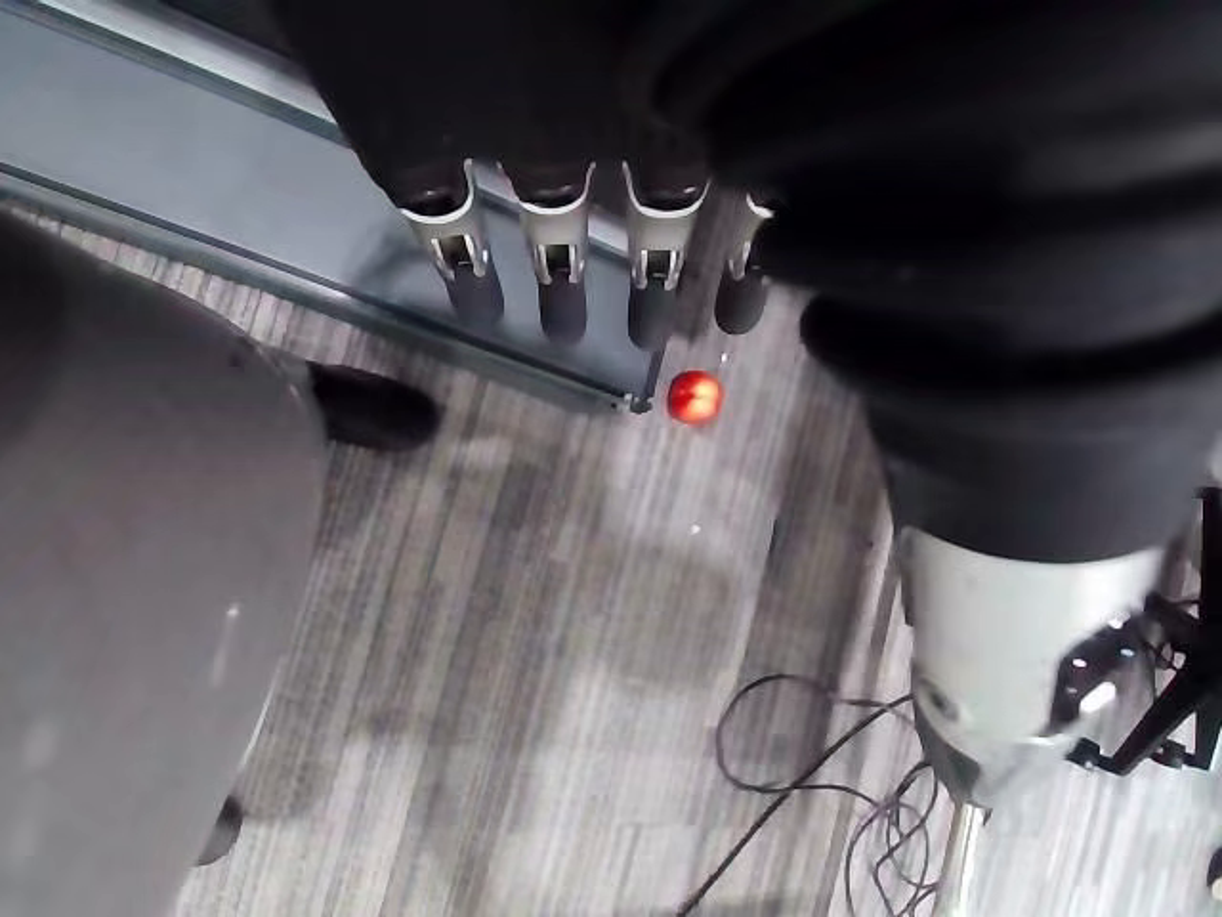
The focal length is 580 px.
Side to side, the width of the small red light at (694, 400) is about 5.9 centimeters.
